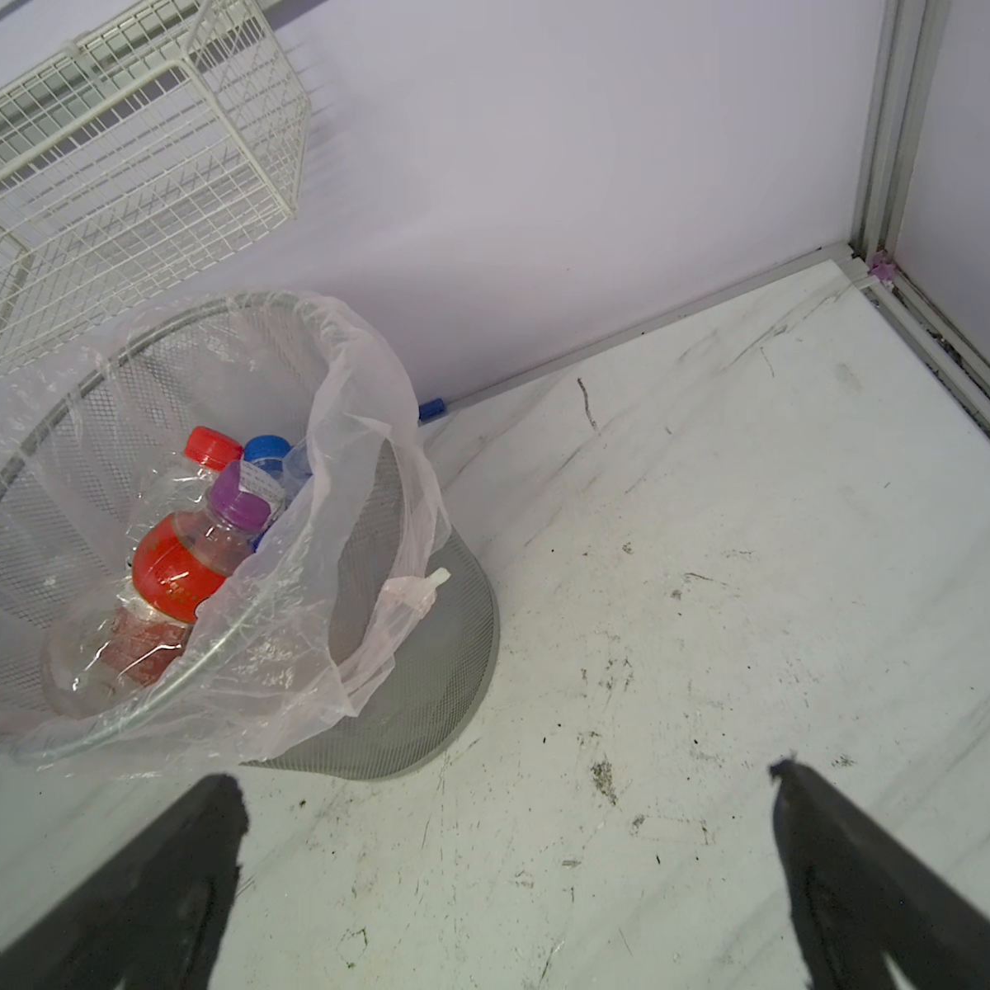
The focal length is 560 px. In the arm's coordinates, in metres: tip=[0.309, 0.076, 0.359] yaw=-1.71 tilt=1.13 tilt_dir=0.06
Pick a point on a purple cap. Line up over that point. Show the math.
Purple cap: at (242, 506)
Spot straight below the gripper: (701, 874)
Offset right in the picture ≈ -0.161 m
Offset up in the picture ≈ 0.136 m
Picture right, in the arm's axes = (cos(yaw), sin(yaw)) = (cos(-1.71), sin(-1.71)) = (-0.139, -0.990)
Picture up, in the arm's axes = (-sin(yaw), cos(yaw)) = (0.990, -0.139)
Move = offset right · picture right + offset up · picture up = -0.161 · (-0.139, -0.990) + 0.136 · (0.990, -0.139) = (0.157, 0.140) m
Target = tip + move = (0.309, 0.076) + (0.157, 0.140) = (0.466, 0.216) m
Length of the move = √(0.157² + 0.140²) = 0.210 m
Lined up already (within 0.02 m)? 0.210 ≥ 0.02, so no
